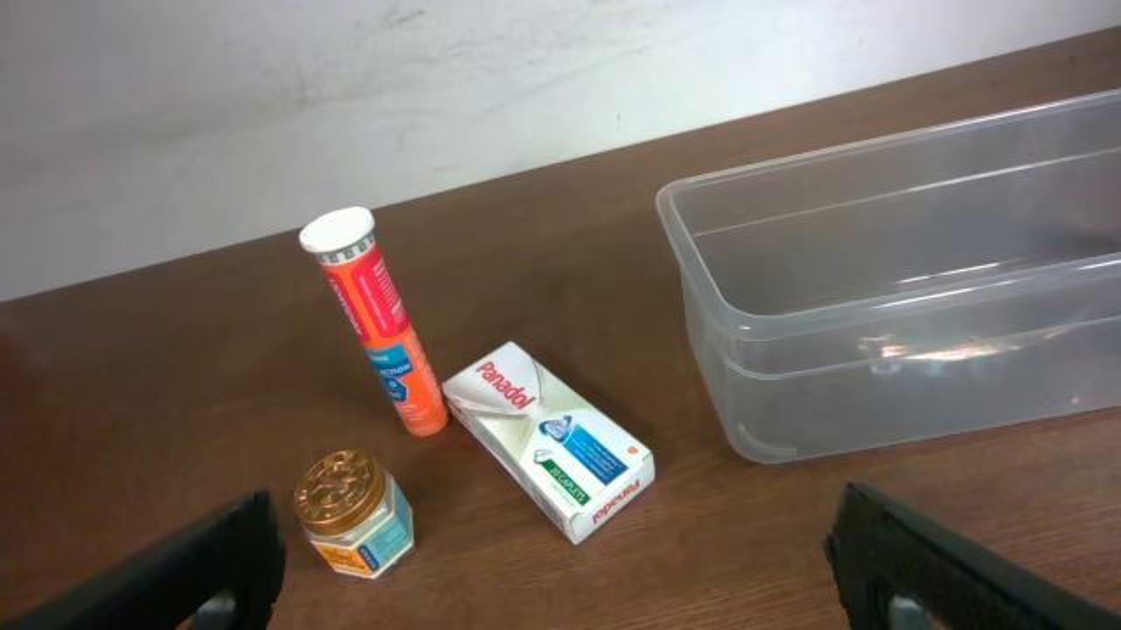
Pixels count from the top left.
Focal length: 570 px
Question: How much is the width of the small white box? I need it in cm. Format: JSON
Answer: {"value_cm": 5.3}

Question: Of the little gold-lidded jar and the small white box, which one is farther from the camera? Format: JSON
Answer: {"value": "small white box"}

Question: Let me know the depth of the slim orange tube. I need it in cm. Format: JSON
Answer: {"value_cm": 28.8}

